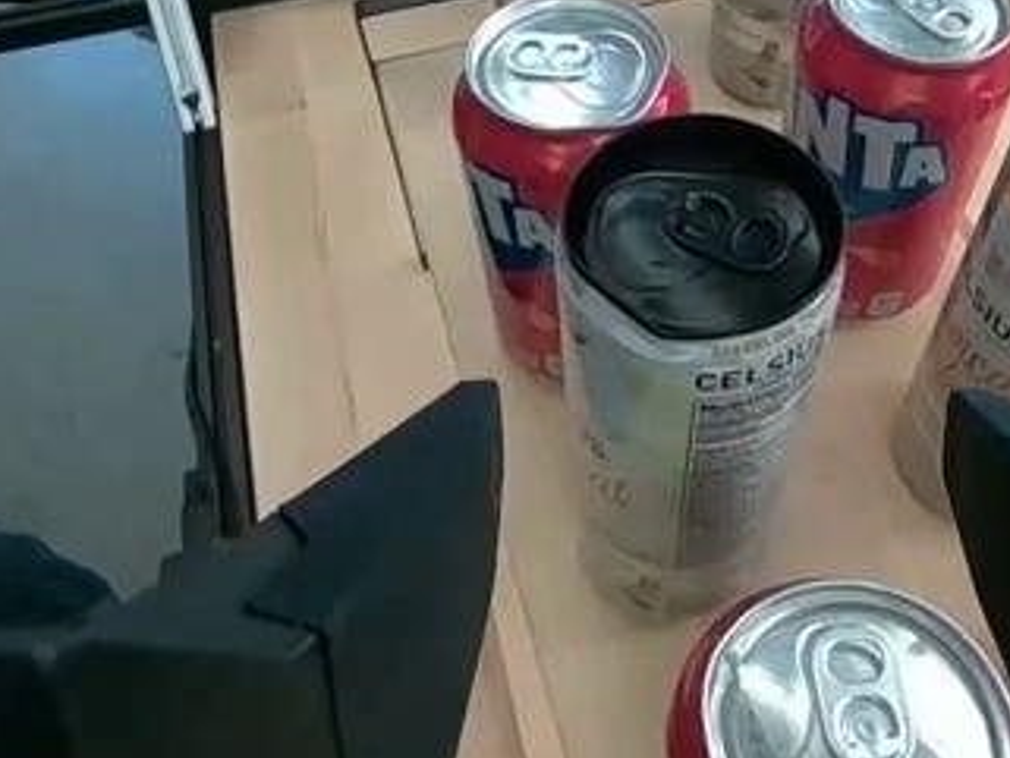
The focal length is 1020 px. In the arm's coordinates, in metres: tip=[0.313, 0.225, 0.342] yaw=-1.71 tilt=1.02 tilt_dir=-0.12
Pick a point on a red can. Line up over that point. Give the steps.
Red can: pixel (841, 693)
Where the gripper would land: (730, 659)
Error right in the image ≈ 0.019 m
Error up in the image ≈ -0.006 m
Image right, in the arm's axes = (cos(yaw), sin(yaw)) = (cos(-1.71), sin(-1.71)) = (-0.139, -0.990)
Image up, in the arm's axes = (-sin(yaw), cos(yaw)) = (0.990, -0.139)
Move = error right · image right + error up · image up = 0.019 · (-0.139, -0.990) + (-0.006) · (0.990, -0.139) = (-0.009, -0.018) m
New position = tip + move = (0.313, 0.225) + (-0.009, -0.018) = (0.304, 0.207) m
Length of the move = √((-0.009)² + (-0.018)²) = 0.02012 m
Lined up to begin with (within 0.02 m)? 0.02012 ≥ 0.02, so no
